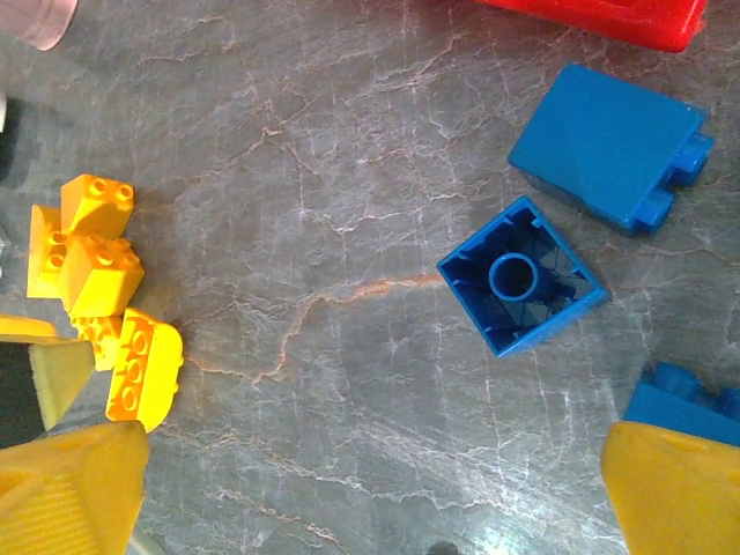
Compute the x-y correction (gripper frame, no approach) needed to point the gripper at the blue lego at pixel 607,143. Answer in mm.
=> The in-plane displacement from the gripper axis to the blue lego at pixel 607,143 amounts to 62 millimetres right and 51 millimetres up.
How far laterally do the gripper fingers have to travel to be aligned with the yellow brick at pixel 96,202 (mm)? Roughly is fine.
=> My estimate is 172 millimetres left.
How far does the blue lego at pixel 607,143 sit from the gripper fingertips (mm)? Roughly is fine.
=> About 97 millimetres from the blue lego at pixel 607,143.
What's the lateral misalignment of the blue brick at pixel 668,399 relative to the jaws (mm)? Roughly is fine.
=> Around 71 millimetres right.
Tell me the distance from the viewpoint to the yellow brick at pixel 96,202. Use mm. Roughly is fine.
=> The yellow brick at pixel 96,202 sits about 277 millimetres away.
